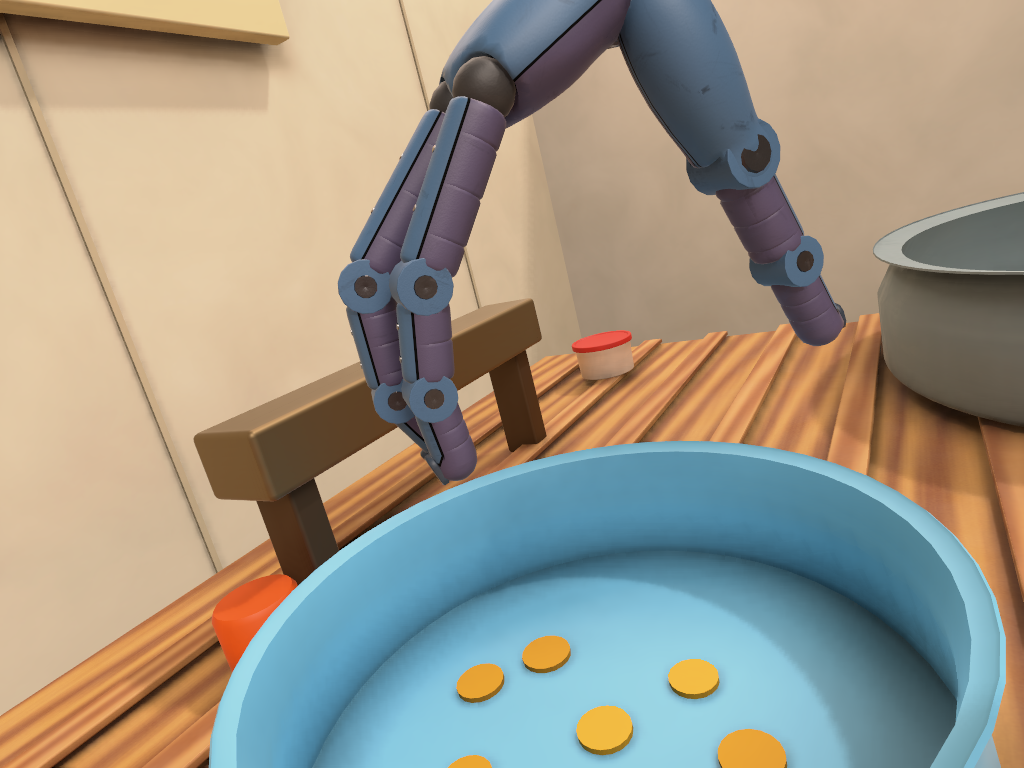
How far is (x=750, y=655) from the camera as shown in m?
0.39

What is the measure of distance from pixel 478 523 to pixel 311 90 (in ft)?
3.64

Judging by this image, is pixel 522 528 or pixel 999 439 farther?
pixel 999 439

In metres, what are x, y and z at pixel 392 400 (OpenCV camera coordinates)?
(-0.037, 0.005, 0.198)

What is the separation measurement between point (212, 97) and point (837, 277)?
6.446 feet

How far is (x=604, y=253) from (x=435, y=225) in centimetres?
249.1

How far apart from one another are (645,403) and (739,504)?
17.94 inches

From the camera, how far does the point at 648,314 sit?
101.52 inches

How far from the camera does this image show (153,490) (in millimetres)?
968

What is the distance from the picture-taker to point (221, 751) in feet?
0.94

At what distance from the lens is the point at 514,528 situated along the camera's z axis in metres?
0.52

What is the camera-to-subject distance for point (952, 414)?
676mm

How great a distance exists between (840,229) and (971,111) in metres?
0.46

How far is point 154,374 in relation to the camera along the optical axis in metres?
0.98

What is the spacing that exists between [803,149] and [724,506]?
79.90 inches

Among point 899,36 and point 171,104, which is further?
point 899,36

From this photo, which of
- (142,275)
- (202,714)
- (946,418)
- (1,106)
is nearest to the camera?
(202,714)

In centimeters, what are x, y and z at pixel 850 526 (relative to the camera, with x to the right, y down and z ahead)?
(19.9, 8.4, 37.9)

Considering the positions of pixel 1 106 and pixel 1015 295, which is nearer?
pixel 1015 295

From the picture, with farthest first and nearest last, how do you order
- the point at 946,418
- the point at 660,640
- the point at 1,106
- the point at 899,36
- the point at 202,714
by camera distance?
1. the point at 899,36
2. the point at 1,106
3. the point at 946,418
4. the point at 202,714
5. the point at 660,640

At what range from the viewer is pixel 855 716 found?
1.087 ft

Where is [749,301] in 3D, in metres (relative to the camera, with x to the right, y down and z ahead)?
(0.874, -0.304, 2.369)

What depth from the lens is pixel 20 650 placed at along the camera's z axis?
2.675ft
